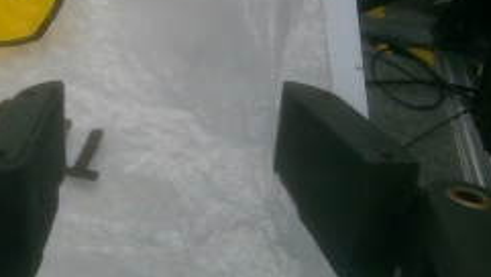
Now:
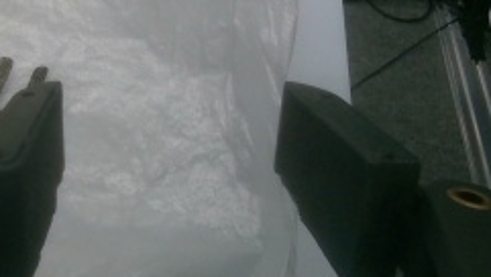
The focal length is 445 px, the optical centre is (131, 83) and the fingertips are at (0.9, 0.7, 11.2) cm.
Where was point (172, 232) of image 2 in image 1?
out of view
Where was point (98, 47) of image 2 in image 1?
[150, 116]
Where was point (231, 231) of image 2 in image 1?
out of view
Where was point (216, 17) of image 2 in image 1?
[259, 97]
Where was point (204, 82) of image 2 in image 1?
[246, 154]
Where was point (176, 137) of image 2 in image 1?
[220, 202]
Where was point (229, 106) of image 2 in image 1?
[268, 177]
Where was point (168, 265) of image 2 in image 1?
out of view
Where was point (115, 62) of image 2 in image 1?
[164, 130]
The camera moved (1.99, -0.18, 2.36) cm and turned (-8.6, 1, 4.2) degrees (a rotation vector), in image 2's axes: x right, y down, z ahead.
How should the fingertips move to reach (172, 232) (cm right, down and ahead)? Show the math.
In image 1: out of view, so can't triangulate
Depth ≈ 15.0 cm
Right of the camera = (x - centre x) * depth / focal length = (172 - 131) * 15.0 / 445 = 1.4 cm
Down from the camera = (y - centre y) * depth / focal length = (232 - 83) * 15.0 / 445 = 5.0 cm
From the fingertips = (right, down, depth) - fingertips = (1.4, 5.0, 15.0) - (0.9, 0.7, 11.2) = (0.5, 4.3, 3.8) cm
Between the fingers? no
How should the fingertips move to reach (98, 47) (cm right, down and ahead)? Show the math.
In image 1: (150, 116)
Lens distortion: small
Corrected for the turn = (150, 116) rotated by (8.6, -1, -4.2) degrees = (142, 48)
Disparity in x = 142 - 98 = 44 px
Pixels from centre = 142 - 131 = 11 px
Depth = (focal length * move right - pixels from centre * move ahead) / disparity = (445 * 1.99 - 11 * 2.36) / 44 = (885.55 - 25.96) / 44 = 859.59 / 44 = 19.5 cm
Right of the camera = (x - centre x) * depth / focal length = (98 - 131) * 19.5 / 445 = -1.4 cm
Down from the camera = (y - centre y) * depth / focal length = (47 - 83) * 19.5 / 445 = -1.6 cm
From the fingertips = (right, down, depth) - fingertips = (-1.4, -1.6, 19.5) - (0.9, 0.7, 11.2) = (-2.3, -2.3, 8.3) cm
Between the fingers? no
